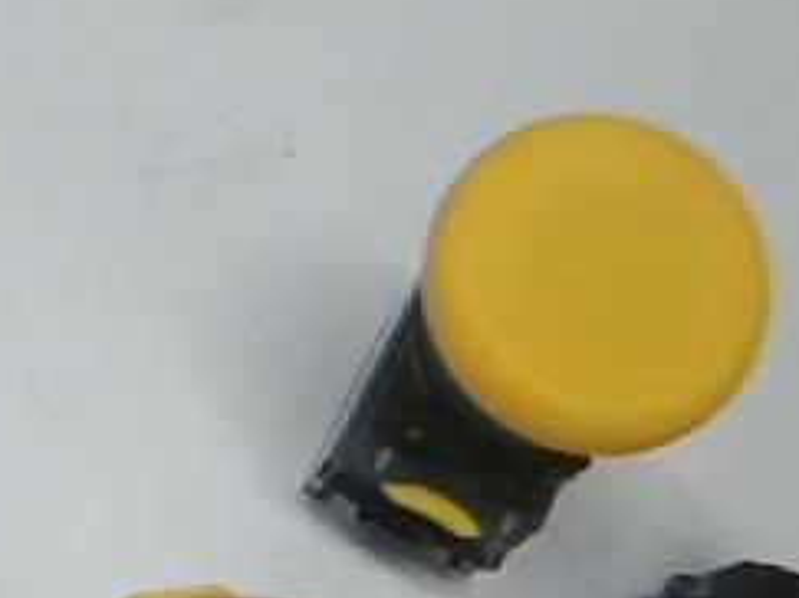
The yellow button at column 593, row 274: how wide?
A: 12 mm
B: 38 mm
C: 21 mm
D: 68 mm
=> B
